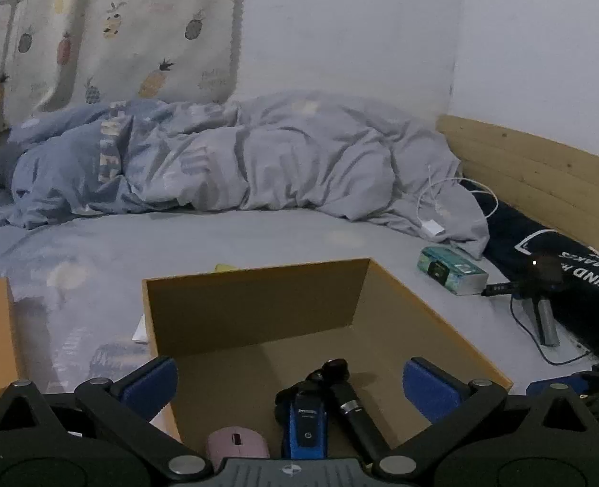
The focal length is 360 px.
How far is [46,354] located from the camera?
34.4 centimetres

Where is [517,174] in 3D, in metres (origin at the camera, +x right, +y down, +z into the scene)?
(0.800, -0.272, 1.119)

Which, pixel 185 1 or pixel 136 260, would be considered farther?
pixel 185 1

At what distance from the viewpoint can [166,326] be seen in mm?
363

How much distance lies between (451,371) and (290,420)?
0.590 ft

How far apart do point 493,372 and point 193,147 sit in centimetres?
87.7

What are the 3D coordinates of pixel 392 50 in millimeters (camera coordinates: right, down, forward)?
(414, -875, 1394)

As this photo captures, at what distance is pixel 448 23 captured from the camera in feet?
4.53

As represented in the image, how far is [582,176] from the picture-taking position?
84.9cm

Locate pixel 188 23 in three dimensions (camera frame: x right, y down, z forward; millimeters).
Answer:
(-427, -880, 1162)

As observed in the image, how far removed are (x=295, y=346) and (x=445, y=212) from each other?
2.548ft

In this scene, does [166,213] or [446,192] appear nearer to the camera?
[166,213]

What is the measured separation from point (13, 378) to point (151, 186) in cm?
64.7

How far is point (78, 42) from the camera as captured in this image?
3.456ft

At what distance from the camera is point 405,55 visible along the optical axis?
4.639 ft

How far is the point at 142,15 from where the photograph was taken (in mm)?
1096

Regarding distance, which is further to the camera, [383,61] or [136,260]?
[383,61]

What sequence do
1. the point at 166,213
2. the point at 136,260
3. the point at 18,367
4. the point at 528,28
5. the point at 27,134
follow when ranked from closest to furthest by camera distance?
the point at 18,367 < the point at 136,260 < the point at 166,213 < the point at 27,134 < the point at 528,28

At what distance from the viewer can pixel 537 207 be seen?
103.1cm

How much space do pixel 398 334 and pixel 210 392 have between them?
0.766ft

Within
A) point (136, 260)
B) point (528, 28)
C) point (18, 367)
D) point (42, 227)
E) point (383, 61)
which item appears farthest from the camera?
point (383, 61)

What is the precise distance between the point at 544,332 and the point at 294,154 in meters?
0.80

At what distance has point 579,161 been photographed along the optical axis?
2.816 ft
